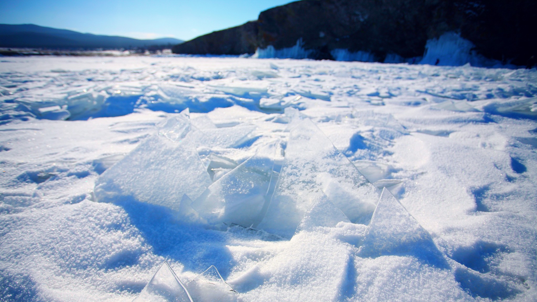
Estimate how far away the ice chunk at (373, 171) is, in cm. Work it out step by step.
Endpoints: (354, 165), (388, 165)
True span ≈ 16.4 cm
Span in pixels = 388 - 354 = 34 px
Focal length ≈ 210 px
Distance = focal length × true span / span in pixels = 210 × 16.4 / 34 = 101.3 cm
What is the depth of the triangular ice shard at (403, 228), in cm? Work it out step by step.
Endpoints: (359, 252), (446, 266)
True span ≈ 25.7 cm
Span in pixels = √((446 - 359)² + (266 - 252)²) = 88 px
Distance = focal length × true span / span in pixels = 210 × 25.7 / 88 = 61.3 cm
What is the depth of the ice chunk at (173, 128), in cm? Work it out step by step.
Endpoints: (158, 134), (190, 122)
True span ≈ 20.2 cm
Span in pixels = √((190 - 158)² + (134 - 122)²) = 34 px
Distance = focal length × true span / span in pixels = 210 × 20.2 / 34 = 124.8 cm
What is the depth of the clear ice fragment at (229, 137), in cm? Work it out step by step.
Endpoints: (195, 137), (254, 129)
True span ≈ 37.4 cm
Span in pixels = √((254 - 195)² + (137 - 129)²) = 60 px
Distance = focal length × true span / span in pixels = 210 × 37.4 / 60 = 130.9 cm
